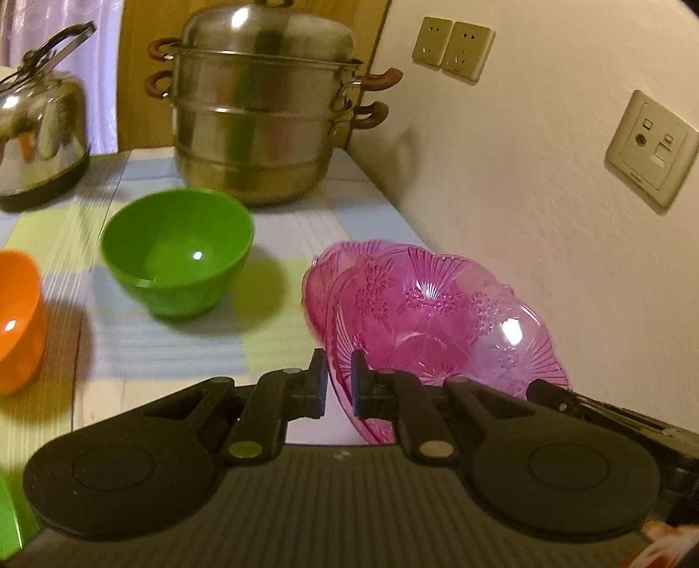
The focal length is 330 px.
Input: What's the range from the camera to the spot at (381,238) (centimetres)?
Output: Approx. 47.7 cm
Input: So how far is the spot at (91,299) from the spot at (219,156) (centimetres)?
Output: Approx. 23.8 cm
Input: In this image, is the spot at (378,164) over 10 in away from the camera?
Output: Yes
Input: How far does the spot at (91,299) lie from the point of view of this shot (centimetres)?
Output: Approx. 27.4 cm
